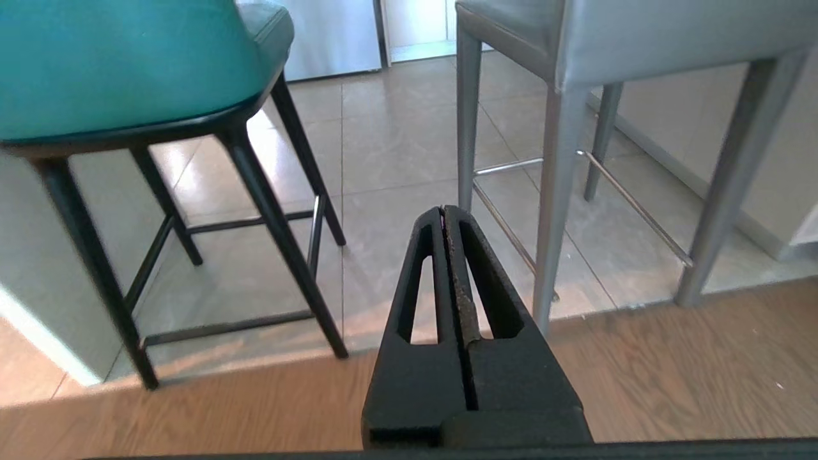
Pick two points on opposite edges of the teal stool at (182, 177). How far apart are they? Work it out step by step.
True span ≈ 47.1 cm
Opposite edges: (52, 199), (313, 157)
Apparent span = √((313 - 52)² + (199 - 157)²) = 264 px
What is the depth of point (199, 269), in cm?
111.1
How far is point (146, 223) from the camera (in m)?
1.08
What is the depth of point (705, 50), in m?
0.53
